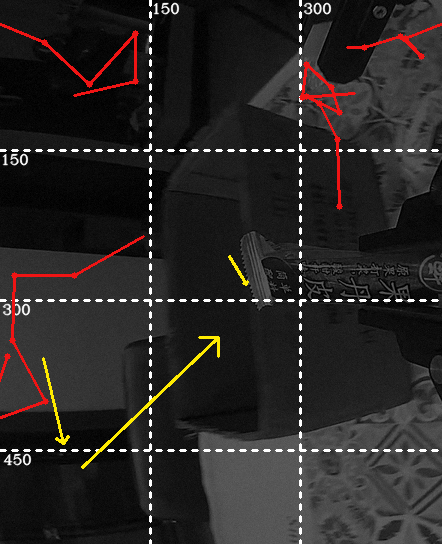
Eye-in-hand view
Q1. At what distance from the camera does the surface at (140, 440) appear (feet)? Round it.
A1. approx. 2 ft

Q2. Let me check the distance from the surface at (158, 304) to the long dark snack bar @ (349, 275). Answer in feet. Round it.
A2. approx. 5 ft

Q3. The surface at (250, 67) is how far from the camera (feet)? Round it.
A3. approx. 7 ft

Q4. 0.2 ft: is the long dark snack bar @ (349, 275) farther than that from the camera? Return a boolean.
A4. true

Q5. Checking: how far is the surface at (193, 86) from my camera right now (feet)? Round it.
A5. approx. 8 ft

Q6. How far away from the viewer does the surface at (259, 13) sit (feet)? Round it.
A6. approx. 6 ft

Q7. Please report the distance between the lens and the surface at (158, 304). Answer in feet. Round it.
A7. approx. 5 ft

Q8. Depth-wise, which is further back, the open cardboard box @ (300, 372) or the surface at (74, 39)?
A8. the surface at (74, 39)

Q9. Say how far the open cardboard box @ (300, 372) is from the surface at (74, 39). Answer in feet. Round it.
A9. approx. 10 ft

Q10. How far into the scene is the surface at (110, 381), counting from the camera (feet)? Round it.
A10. approx. 4 ft

